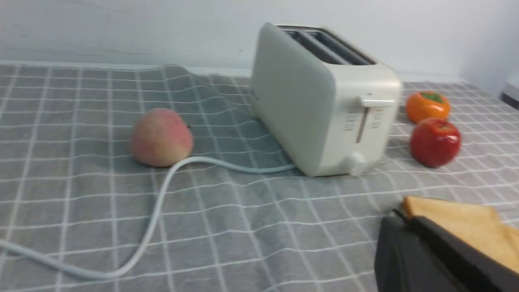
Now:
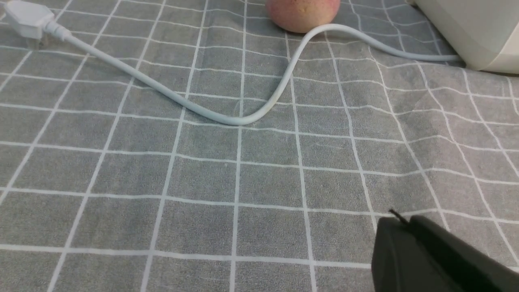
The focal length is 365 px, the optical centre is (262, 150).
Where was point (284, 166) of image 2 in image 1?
out of view
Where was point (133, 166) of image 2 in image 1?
out of view
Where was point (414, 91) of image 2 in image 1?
[265, 205]
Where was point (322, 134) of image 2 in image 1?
[192, 269]
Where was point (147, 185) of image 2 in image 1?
out of view
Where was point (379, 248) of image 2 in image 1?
on the gripper
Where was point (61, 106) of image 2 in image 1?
out of view
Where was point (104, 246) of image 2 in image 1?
out of view
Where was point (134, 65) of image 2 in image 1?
[4, 236]
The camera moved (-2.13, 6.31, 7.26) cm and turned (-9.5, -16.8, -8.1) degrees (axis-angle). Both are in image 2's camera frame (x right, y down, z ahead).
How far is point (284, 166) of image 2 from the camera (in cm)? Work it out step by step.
Same point in image 1: out of view, so can't triangulate
Depth ≈ 26.4 cm
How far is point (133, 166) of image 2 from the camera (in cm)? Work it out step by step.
Same point in image 1: out of view, so can't triangulate
Depth ≈ 23.7 cm
